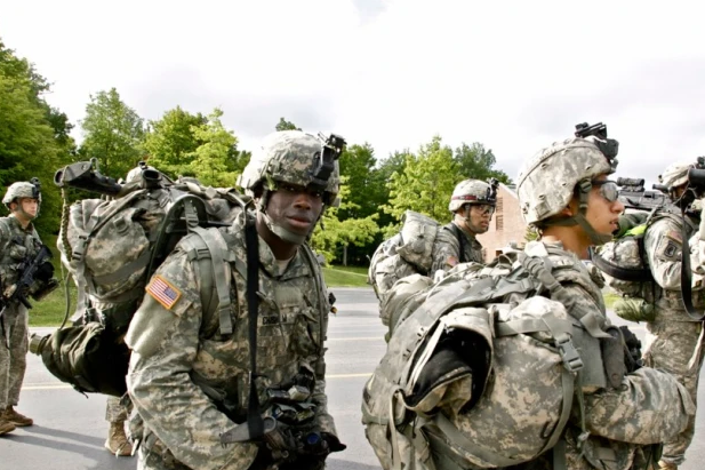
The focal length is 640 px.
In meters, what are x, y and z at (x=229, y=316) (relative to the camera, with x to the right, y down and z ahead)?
(-0.50, 0.33, 2.60)

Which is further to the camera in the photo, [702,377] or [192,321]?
[702,377]

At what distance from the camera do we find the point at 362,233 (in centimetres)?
3152

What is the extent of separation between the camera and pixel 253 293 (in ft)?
8.91

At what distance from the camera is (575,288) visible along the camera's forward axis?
2.24 metres

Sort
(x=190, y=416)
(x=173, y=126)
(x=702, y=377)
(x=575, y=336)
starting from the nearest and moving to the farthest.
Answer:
(x=575, y=336)
(x=190, y=416)
(x=702, y=377)
(x=173, y=126)

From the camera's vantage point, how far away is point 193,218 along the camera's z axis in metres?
2.88

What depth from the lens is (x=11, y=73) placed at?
124 feet

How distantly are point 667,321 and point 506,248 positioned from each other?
3.26m

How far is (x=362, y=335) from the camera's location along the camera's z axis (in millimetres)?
12465

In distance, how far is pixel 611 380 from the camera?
6.78 feet

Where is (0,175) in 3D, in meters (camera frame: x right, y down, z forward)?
(-16.12, -2.72, 29.83)

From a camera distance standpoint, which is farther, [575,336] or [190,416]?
[190,416]

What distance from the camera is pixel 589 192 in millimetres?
2521

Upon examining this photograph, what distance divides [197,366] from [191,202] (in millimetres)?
752

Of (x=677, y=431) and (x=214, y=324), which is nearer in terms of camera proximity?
(x=677, y=431)

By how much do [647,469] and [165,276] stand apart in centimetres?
193

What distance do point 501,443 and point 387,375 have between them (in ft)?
1.60

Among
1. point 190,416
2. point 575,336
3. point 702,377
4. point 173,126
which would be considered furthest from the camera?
point 173,126

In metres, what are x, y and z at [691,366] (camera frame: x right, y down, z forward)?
(2.69, 1.04, 4.98)

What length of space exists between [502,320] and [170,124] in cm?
3410

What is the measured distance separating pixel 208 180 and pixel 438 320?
22.8 metres

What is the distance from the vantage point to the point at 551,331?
6.50 feet
